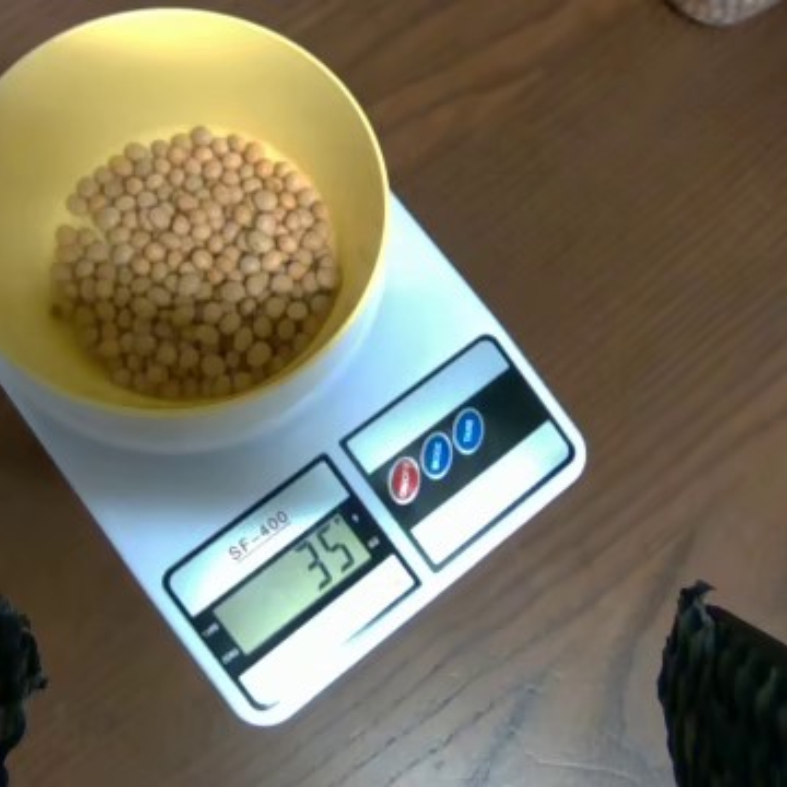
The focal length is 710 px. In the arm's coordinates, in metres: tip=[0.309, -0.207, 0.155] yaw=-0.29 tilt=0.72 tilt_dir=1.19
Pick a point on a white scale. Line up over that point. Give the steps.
White scale: pixel (294, 536)
Spot straight below the gripper: (316, 609)
Error right in the image ~ -0.008 m
Error up in the image ~ 0.024 m
Image right, in the arm's axes = (cos(yaw), sin(yaw)) = (cos(-0.29), sin(-0.29)) = (0.958, -0.286)
Image up, in the arm's axes = (-sin(yaw), cos(yaw)) = (0.286, 0.958)
Move = error right * image right + error up * image up = -0.008 * (0.958, -0.286) + 0.024 * (0.286, 0.958) = (-0.001, 0.025) m
Target = tip + move = (0.309, -0.207) + (-0.001, 0.025) = (0.308, -0.182) m
Distance to move = sqrt((-0.001)**2 + 0.025**2) = 0.025 m
Lined up already (within 0.02 m)? 0.025 >= 0.02, so no
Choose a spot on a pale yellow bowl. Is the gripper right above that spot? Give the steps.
Pale yellow bowl: pixel (154, 73)
Spot straight below the gripper: (316, 609)
Error right in the image ~ -0.056 m
Error up in the image ~ 0.159 m
Image right, in the arm's axes = (cos(yaw), sin(yaw)) = (cos(-0.29), sin(-0.29)) = (0.958, -0.286)
Image up, in the arm's axes = (-sin(yaw), cos(yaw)) = (0.286, 0.958)
Move = error right * image right + error up * image up = -0.056 * (0.958, -0.286) + 0.159 * (0.286, 0.958) = (-0.008, 0.168) m
Target = tip + move = (0.309, -0.207) + (-0.008, 0.168) = (0.301, -0.039) m
Distance to move = sqrt((-0.008)**2 + 0.168**2) = 0.168 m
Lined up (within 0.02 m)? 0.168 >= 0.02, so no
